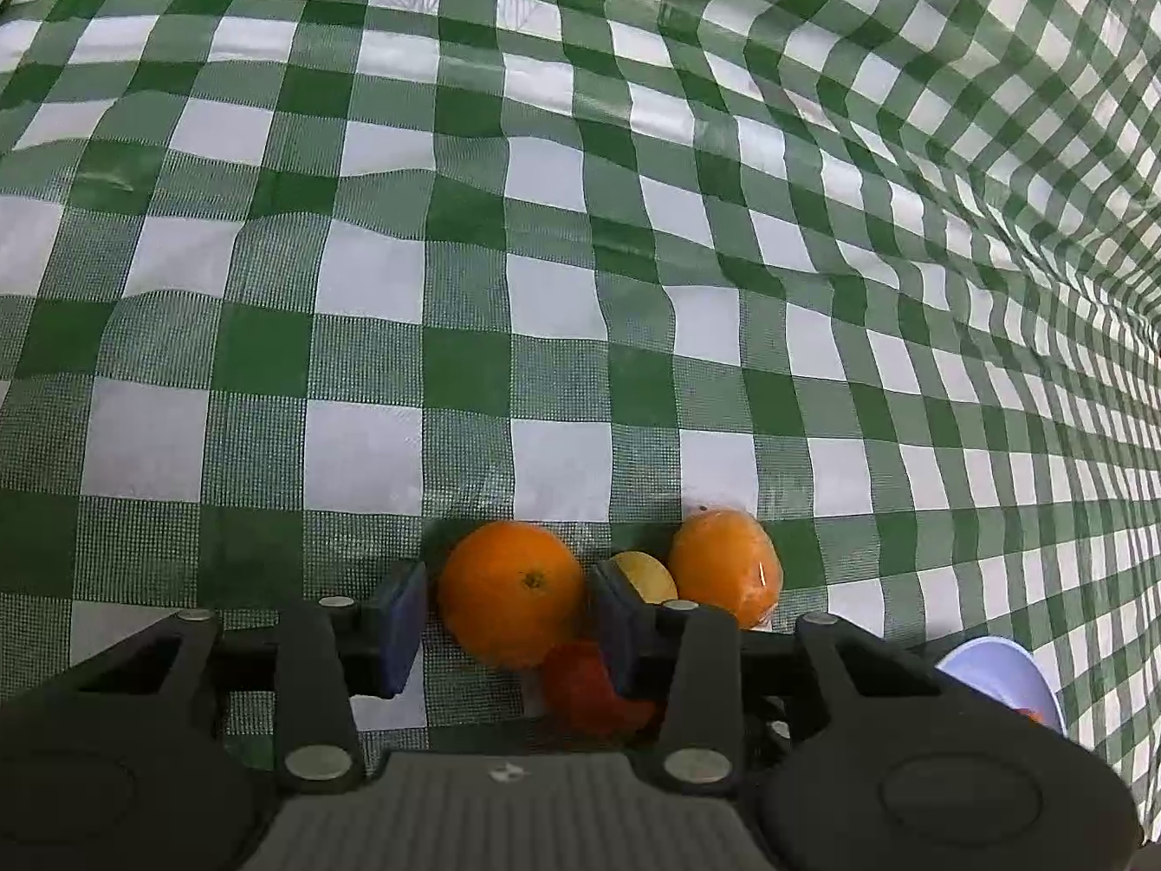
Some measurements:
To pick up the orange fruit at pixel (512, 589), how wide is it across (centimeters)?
The orange fruit at pixel (512, 589): about 3.6 cm.
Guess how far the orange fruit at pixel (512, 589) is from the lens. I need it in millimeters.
The camera is 151 mm from the orange fruit at pixel (512, 589).
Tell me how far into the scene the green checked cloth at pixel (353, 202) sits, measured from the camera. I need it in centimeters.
Depth: 20.0 cm.
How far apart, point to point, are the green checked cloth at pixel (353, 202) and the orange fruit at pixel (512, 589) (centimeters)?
About 13.3 cm.
